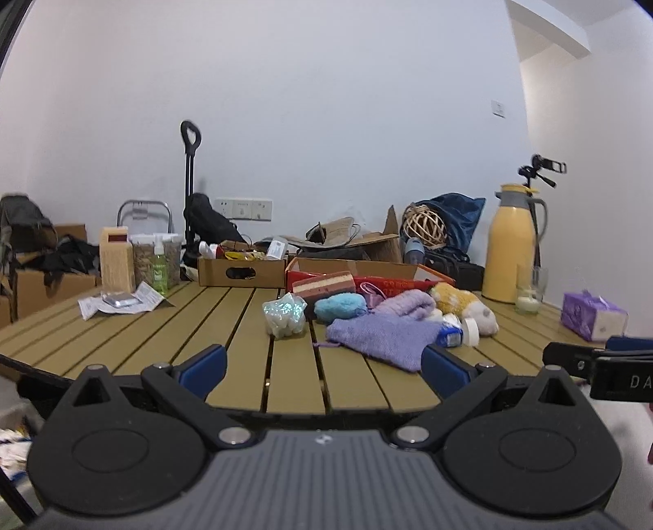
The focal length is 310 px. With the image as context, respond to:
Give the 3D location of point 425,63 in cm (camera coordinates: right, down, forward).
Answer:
(52.0, -107.9, 123.7)

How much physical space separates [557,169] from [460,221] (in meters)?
0.675

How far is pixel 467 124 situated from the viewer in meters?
1.313

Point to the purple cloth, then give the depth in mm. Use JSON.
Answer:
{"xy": [384, 336], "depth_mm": 373}

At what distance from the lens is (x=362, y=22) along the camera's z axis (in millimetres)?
1166

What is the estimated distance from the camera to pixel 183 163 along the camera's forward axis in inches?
47.58

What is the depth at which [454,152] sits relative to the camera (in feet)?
4.362

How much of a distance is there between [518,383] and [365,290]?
418 mm

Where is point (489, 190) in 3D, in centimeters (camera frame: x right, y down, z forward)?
(85.2, -42.7, 137.7)

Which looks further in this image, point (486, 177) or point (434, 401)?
point (486, 177)

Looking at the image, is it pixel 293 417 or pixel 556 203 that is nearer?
pixel 293 417

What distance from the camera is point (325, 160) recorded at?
50.44 inches

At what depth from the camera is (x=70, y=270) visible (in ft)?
2.254

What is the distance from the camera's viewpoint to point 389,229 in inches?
44.09

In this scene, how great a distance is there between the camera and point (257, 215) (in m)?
1.293

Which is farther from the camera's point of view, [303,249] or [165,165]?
[165,165]

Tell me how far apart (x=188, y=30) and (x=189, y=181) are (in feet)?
3.061

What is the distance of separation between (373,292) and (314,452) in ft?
1.513
